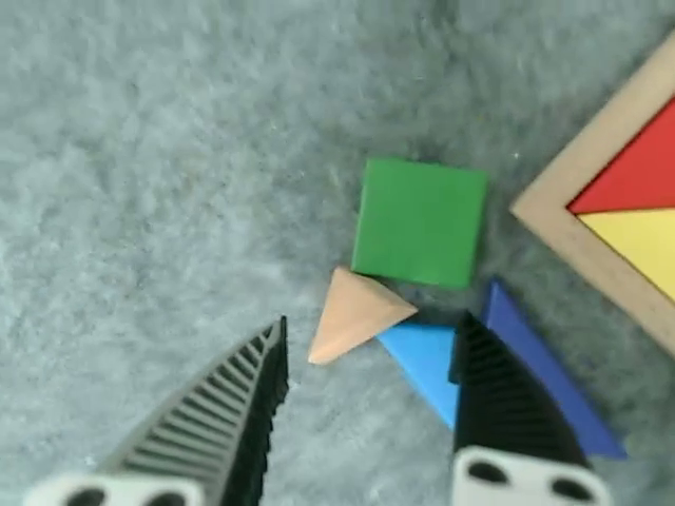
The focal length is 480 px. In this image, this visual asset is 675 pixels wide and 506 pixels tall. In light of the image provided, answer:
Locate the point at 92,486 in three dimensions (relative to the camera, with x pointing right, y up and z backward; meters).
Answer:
(-0.037, -0.035, -0.071)

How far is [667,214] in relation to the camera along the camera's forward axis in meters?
0.13

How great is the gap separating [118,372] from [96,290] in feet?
0.10

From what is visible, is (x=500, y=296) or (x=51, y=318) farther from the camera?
(x=51, y=318)

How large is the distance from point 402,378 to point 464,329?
51 millimetres

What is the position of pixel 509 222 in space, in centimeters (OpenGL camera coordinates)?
(5.4, 0.9, -14.7)

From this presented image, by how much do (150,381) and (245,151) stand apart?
91 mm

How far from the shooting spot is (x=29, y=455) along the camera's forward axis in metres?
0.19

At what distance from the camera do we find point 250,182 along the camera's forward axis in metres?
0.16

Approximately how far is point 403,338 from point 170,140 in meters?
0.10

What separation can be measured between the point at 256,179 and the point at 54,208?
0.08 metres

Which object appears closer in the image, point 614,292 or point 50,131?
point 614,292

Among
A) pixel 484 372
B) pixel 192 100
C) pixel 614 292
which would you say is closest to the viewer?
pixel 484 372

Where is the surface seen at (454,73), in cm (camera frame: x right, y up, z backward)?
(3.5, 5.4, -14.4)

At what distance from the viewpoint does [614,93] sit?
138mm

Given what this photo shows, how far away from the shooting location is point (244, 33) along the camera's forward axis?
0.15m

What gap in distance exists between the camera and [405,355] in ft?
0.49

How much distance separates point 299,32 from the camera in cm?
15.0

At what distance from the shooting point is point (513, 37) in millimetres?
140

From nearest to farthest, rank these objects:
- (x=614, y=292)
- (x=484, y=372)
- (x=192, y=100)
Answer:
(x=484, y=372), (x=614, y=292), (x=192, y=100)

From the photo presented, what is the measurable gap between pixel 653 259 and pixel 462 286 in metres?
0.05

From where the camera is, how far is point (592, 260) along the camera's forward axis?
5.38 inches

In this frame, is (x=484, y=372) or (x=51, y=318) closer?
(x=484, y=372)
